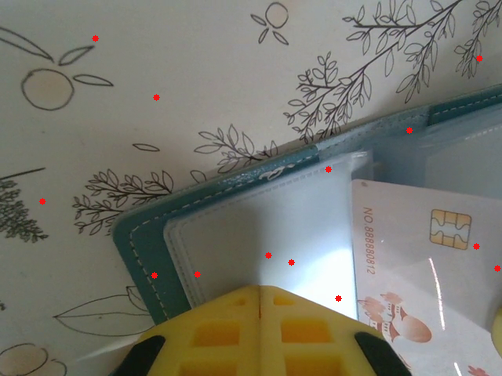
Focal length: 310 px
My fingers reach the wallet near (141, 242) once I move 0.029 m to the left, 0.027 m up and 0.008 m back.
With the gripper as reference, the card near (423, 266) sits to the right.
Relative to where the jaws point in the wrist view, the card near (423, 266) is 0.015 m up.
